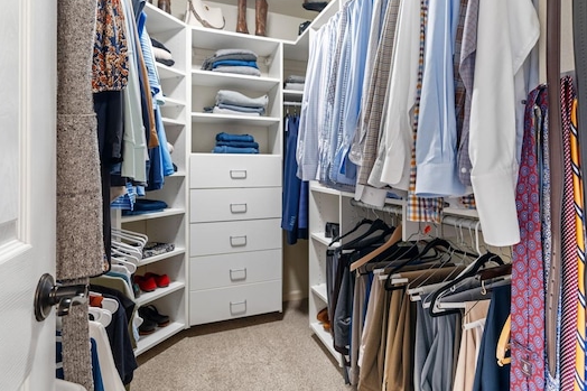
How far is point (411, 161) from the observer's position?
82 cm

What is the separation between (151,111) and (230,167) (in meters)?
1.10

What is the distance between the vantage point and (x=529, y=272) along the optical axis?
0.67 meters

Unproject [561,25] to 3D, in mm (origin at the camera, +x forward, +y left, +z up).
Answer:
(664, -580, 368)

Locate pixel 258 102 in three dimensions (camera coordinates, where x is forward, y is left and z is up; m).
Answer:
(2.36, 0.24, 0.66)

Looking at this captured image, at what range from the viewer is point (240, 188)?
2.30 meters

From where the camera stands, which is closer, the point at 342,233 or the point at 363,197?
the point at 363,197

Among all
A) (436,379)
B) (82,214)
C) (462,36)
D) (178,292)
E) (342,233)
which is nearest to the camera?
(82,214)

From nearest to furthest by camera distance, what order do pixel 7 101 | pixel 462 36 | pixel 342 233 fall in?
pixel 7 101 < pixel 462 36 < pixel 342 233

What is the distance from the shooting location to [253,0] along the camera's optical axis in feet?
8.26

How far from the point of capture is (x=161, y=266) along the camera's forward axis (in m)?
2.34

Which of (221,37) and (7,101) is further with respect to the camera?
(221,37)

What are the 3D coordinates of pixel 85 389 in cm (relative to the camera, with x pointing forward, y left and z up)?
(67, 38, -36)

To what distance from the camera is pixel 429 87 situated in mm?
754

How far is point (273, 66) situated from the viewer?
8.12ft

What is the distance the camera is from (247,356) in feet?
6.52

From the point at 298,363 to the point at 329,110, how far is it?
4.58ft

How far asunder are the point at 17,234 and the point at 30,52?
9.5 inches

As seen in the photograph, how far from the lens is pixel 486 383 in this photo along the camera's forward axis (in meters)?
0.79

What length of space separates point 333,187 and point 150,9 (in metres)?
1.47

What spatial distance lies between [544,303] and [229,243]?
1898mm

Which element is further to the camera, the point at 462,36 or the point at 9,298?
the point at 462,36

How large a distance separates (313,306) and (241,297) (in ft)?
1.66
